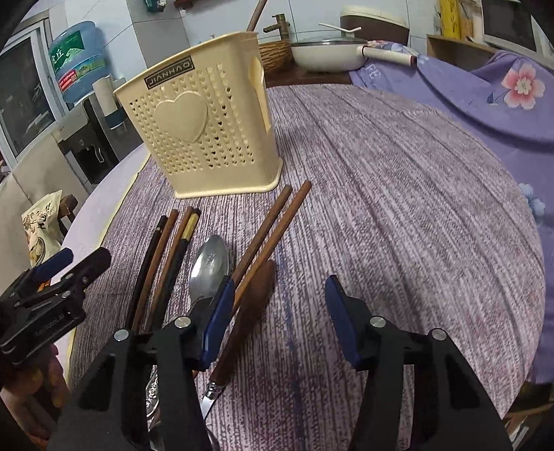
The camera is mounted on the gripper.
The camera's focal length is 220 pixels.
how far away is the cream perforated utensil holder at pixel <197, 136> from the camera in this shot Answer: 18.1 cm.
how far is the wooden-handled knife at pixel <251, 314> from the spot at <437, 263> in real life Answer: 14.1 cm.
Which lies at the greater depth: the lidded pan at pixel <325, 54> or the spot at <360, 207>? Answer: The lidded pan at pixel <325, 54>.
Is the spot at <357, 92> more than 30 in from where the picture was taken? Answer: No.
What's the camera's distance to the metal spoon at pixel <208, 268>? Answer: 15.0 cm.
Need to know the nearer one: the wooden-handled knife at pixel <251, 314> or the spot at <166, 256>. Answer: The wooden-handled knife at pixel <251, 314>.
